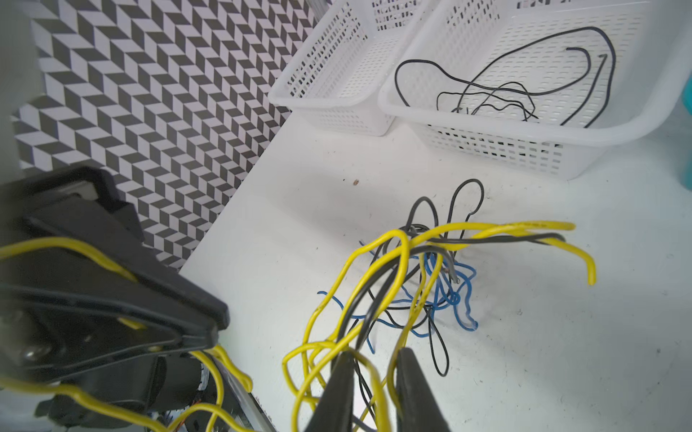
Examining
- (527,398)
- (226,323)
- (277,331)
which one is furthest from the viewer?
(277,331)

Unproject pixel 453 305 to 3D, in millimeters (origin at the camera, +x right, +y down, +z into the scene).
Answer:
(99, 87, 271)

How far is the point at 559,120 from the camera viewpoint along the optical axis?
0.296 metres

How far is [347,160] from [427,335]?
0.325m

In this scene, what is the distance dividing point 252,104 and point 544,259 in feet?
2.236

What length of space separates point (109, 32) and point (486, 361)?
29.01 inches

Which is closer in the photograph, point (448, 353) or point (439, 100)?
point (448, 353)

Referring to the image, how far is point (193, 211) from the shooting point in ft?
1.930

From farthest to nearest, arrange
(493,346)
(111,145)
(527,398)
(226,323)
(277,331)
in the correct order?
(111,145) → (277,331) → (493,346) → (527,398) → (226,323)

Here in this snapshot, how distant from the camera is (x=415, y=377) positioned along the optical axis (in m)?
0.076

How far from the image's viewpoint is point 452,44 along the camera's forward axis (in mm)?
380

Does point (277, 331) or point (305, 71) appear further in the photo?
point (305, 71)

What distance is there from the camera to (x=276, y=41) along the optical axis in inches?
24.47

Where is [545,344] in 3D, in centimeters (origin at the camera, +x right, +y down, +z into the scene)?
(16.1, 10.2, 21.5)

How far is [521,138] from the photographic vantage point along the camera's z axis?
0.769ft

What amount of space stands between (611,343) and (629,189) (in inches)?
5.50

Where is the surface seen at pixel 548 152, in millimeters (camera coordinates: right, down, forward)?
(182, -65, 240)

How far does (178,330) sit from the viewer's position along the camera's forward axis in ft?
0.343

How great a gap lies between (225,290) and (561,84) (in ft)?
2.089

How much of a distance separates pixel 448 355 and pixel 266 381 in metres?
0.260

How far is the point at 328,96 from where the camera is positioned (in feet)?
1.894

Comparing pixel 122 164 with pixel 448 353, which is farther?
pixel 122 164

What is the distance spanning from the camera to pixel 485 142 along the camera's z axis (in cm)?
28.7
